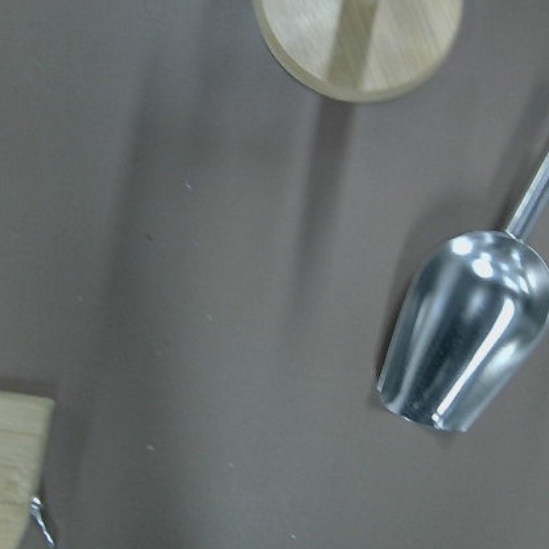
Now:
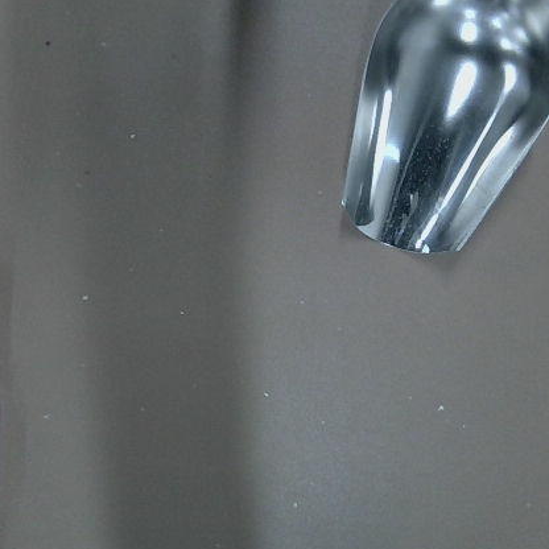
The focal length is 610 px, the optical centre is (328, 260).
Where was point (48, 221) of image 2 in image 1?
[128, 381]
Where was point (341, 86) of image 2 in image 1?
[378, 291]
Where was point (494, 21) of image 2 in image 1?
[501, 265]
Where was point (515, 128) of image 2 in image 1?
[512, 343]
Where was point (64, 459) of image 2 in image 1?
out of view
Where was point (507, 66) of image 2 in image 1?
[509, 298]
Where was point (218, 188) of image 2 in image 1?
[274, 363]
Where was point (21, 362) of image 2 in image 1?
[86, 502]
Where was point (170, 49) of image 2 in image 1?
[249, 250]
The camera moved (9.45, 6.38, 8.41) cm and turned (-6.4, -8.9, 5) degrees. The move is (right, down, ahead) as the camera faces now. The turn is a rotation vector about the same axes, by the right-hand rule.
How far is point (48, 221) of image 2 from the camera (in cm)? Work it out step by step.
In image 1: (128, 381)
Lens distortion: small
Corrected for the turn = (128, 381) rotated by (6.4, 8.9, -5) degrees = (239, 320)
Disparity in x = 239 - 48 = 191 px
Pixels from centre = 239 - 328 = -89 px
Depth = (focal length * move right - pixels from centre * move ahead) / disparity = (610 * 9.45 - (-89) * 8.41) / 191 = (5764.5 - (-748.49)) / 191 = 6512.99 / 191 = 34.1 cm
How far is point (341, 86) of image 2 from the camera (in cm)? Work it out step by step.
In image 1: (378, 291)
Lens distortion: small
Corrected for the turn = (378, 291) rotated by (6.4, 8.9, -5) degrees = (475, 214)
Disparity in x = 475 - 341 = 134 px
Pixels from centre = 475 - 328 = 147 px
Depth = (focal length * move right - pixels from centre * move ahead) / disparity = (610 * 9.45 - 147 * 8.41) / 134 = (5764.5 - 1236.27) / 134 = 4528.23 / 134 = 33.8 cm
